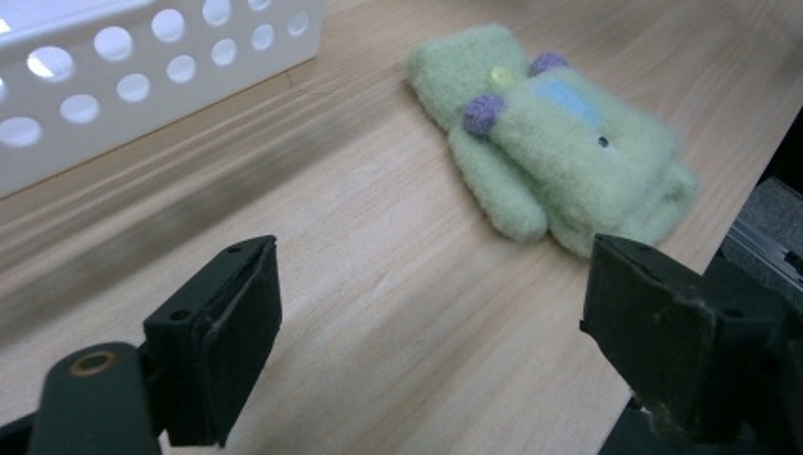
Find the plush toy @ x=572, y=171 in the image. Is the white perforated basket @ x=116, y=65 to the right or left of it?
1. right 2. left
2

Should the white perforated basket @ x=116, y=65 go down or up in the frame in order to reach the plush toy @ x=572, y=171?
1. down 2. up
1

